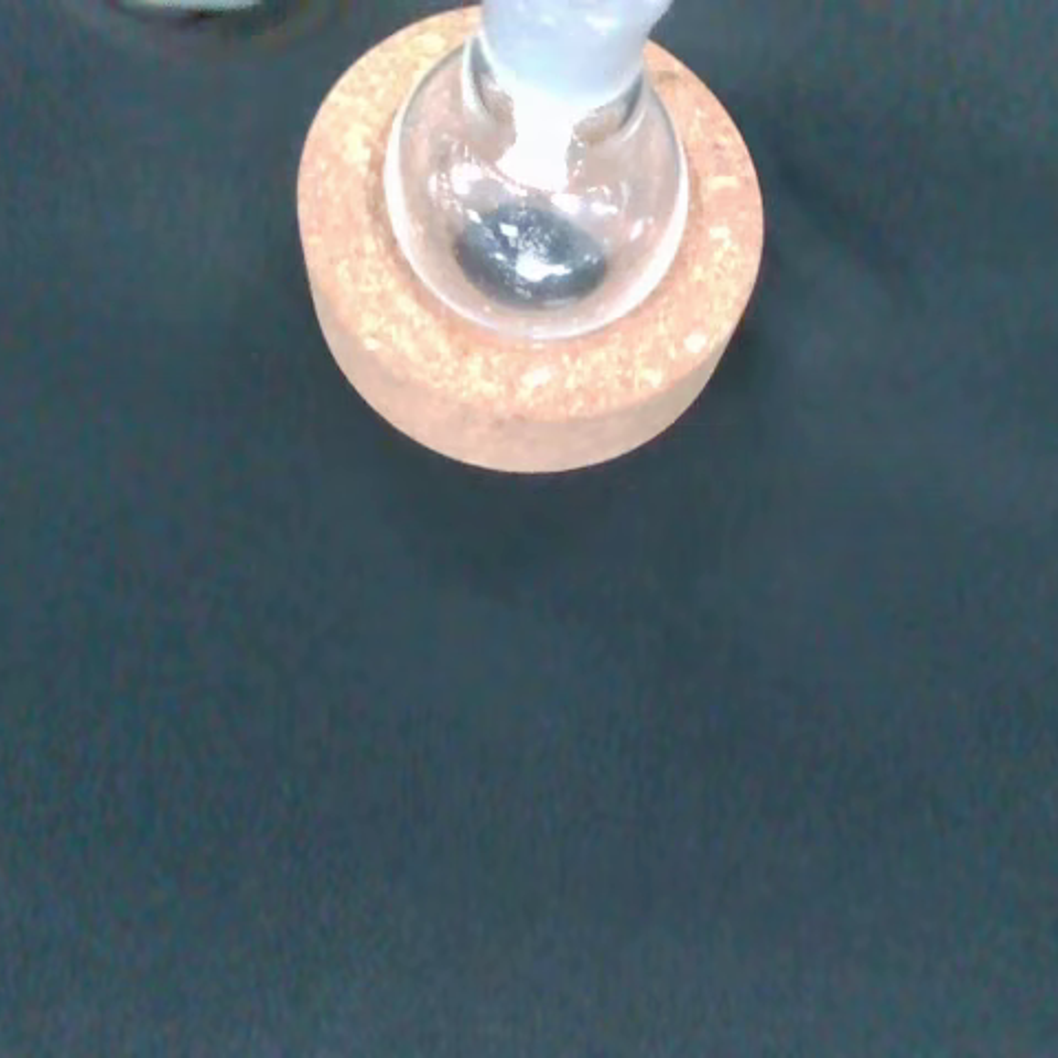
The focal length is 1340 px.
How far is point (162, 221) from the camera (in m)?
0.245
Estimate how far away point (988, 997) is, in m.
0.232
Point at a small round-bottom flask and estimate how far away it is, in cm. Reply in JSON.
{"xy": [534, 155], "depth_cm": 20.3}
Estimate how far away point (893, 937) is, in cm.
23.2
